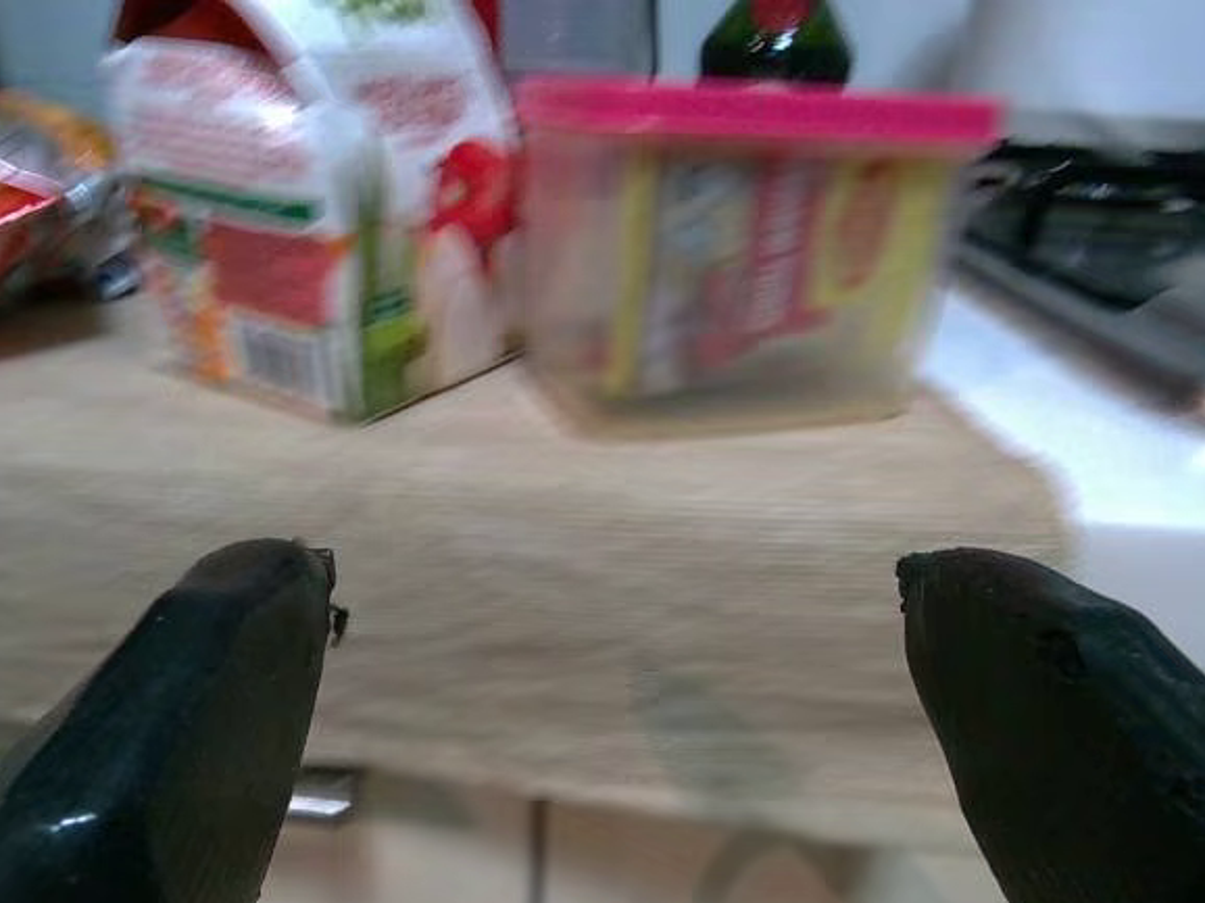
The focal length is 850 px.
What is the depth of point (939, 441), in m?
0.162
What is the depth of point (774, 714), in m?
0.157
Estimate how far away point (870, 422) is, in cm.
17.2
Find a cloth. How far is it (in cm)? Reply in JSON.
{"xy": [649, 624], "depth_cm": 15.1}
